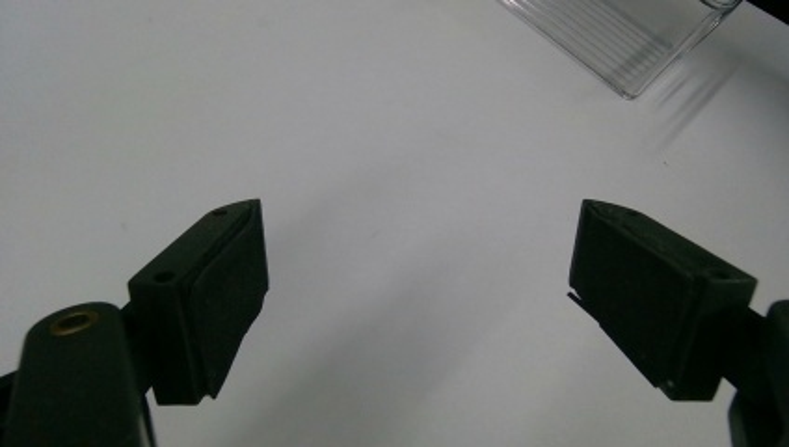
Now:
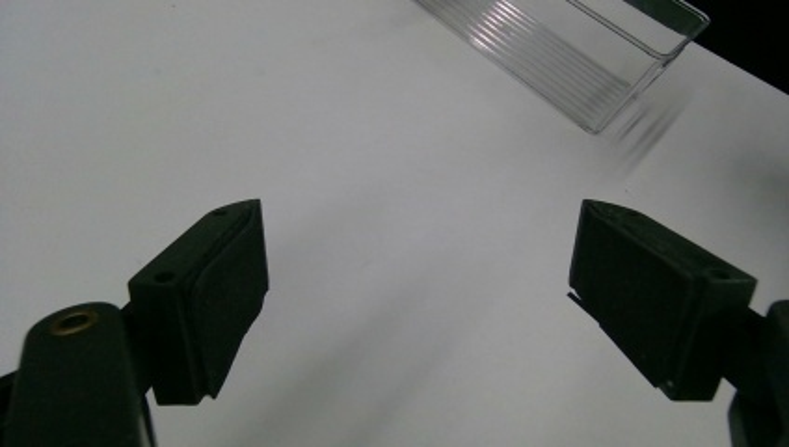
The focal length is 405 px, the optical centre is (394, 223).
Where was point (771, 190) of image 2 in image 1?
out of view
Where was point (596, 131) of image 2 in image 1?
[633, 96]
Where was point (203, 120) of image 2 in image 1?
[204, 80]
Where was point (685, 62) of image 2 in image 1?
[738, 21]
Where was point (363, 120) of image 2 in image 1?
[376, 81]
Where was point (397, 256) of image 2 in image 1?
[409, 229]
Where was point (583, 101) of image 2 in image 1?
[620, 63]
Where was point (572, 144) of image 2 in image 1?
[606, 110]
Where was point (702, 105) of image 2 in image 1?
[756, 68]
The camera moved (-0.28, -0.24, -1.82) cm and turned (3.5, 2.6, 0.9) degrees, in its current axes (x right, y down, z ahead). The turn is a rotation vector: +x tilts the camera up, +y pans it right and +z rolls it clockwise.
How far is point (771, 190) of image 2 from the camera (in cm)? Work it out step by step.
Same point in image 1: out of view, so can't triangulate
Depth: about 33.1 cm
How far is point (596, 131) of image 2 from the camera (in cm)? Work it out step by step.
Same point in image 1: (633, 96)
Lens distortion: small
With the camera's turn undone = (633, 96) rotated by (-3.5, -2.6, -0.9) degrees = (603, 122)
Disparity in y = 122 - 131 = -9 px, too small to triangulate
Depth: about 32.0 cm
